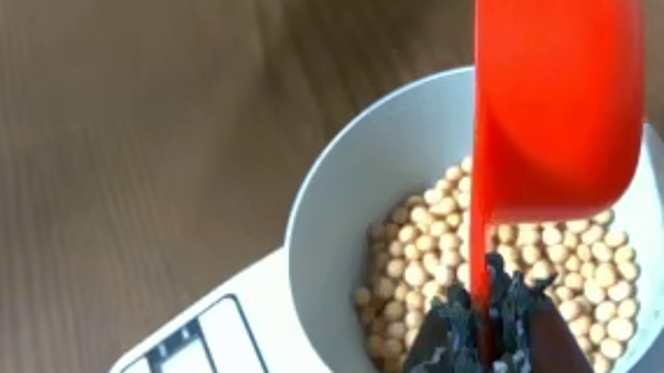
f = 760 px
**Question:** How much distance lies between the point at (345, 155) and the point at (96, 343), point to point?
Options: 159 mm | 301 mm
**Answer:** 159 mm

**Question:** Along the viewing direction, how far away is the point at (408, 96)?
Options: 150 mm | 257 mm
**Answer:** 257 mm

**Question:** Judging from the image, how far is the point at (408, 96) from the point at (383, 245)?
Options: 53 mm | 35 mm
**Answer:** 53 mm

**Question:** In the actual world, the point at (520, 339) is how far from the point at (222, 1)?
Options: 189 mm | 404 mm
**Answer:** 404 mm

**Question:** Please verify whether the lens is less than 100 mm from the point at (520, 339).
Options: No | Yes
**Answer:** Yes

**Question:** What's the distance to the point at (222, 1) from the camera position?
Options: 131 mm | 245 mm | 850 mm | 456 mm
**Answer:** 456 mm

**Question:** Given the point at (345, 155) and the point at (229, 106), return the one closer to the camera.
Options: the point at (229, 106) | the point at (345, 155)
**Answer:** the point at (345, 155)

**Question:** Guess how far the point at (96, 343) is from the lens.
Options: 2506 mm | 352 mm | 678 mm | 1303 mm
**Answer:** 352 mm

